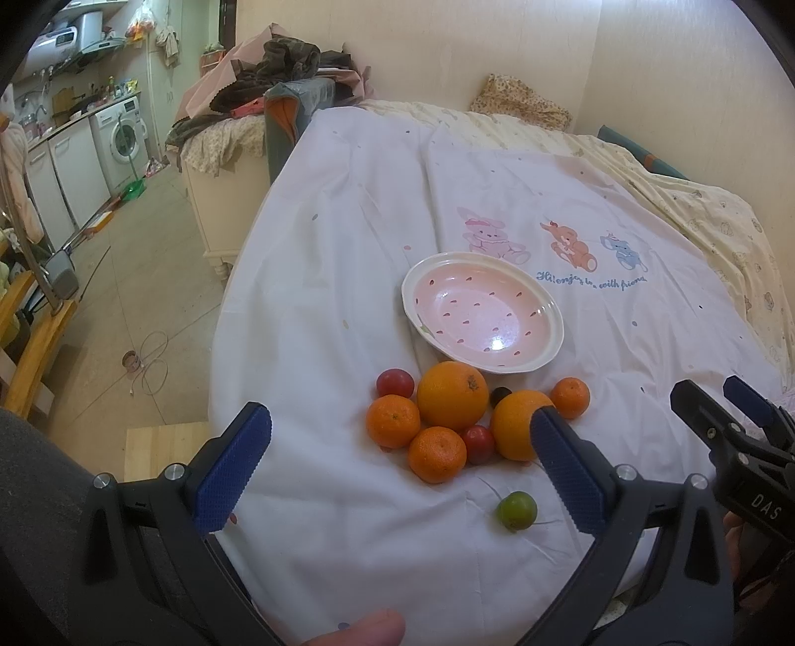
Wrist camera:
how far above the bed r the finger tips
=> 117 mm
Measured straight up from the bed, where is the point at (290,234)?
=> 0 mm
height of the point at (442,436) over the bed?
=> 17 mm
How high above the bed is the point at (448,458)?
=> 18 mm
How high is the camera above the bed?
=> 237 mm
